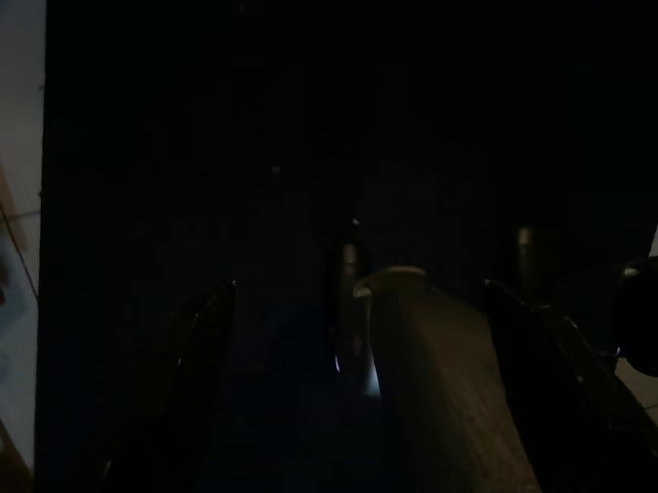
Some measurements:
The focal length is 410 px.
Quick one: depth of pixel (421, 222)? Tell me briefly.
From the viewpoint of this photo, pixel (421, 222) is 63cm away.

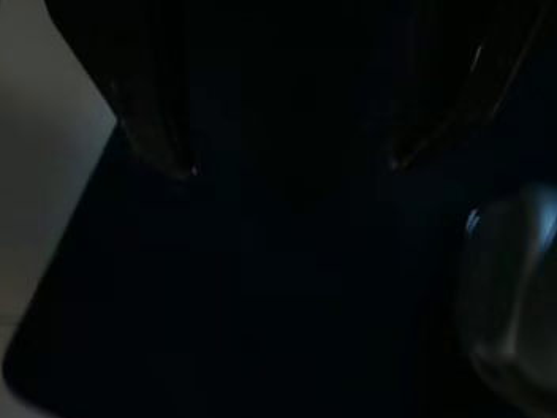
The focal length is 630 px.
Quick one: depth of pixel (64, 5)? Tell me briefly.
From the viewpoint of this photo, pixel (64, 5) is 7cm away.

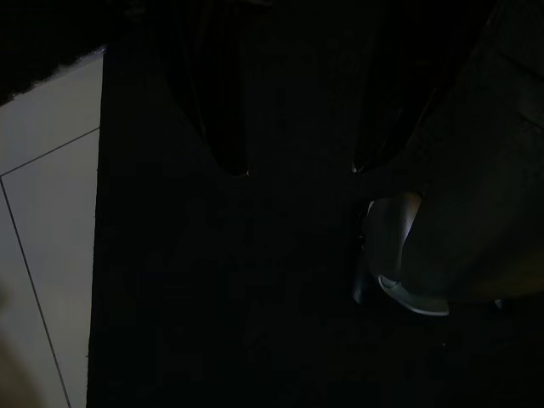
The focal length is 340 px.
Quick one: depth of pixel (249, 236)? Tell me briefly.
From the viewpoint of this photo, pixel (249, 236) is 63cm away.

